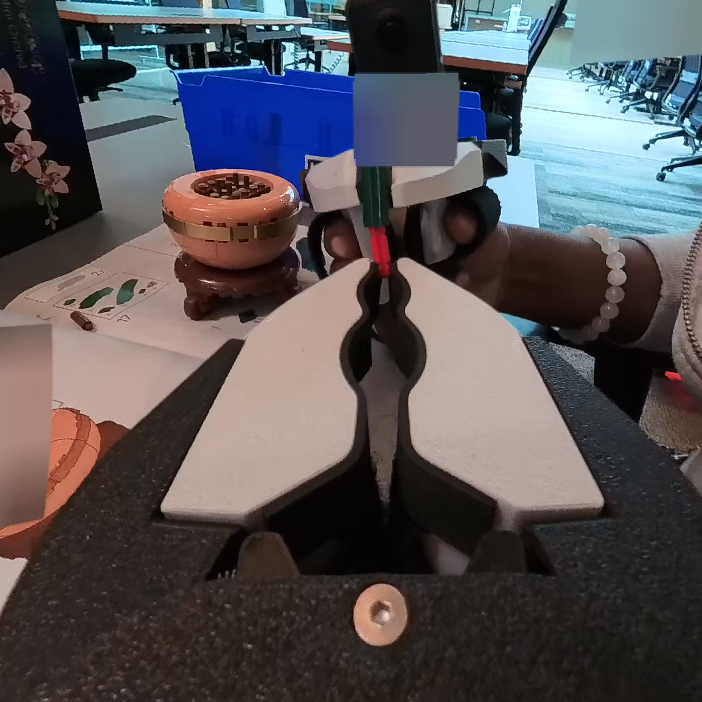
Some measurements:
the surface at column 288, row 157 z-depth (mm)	417
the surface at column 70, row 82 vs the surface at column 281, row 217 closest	surface at column 281, row 217
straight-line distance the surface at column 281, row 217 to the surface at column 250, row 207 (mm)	20
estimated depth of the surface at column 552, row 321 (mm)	271
